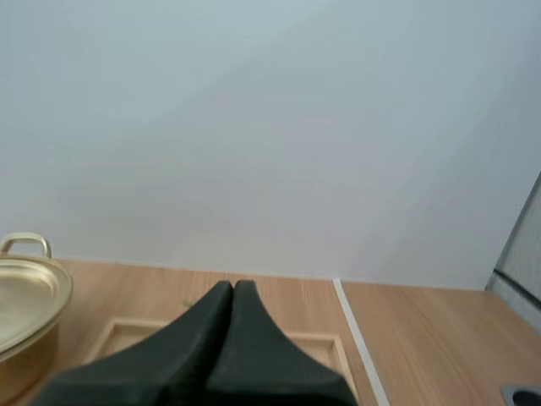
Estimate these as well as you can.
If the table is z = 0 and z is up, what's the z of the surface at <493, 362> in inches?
approx. 0.0 inches
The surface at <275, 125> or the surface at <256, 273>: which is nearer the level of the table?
the surface at <256, 273>
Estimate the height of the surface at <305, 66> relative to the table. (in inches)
approx. 12.1 inches
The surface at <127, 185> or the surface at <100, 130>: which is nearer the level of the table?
the surface at <127, 185>
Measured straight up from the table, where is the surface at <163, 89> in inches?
approx. 10.3 inches
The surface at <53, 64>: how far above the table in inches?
approx. 10.9 inches
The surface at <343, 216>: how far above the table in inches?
approx. 4.4 inches
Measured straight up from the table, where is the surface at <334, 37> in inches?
approx. 13.6 inches
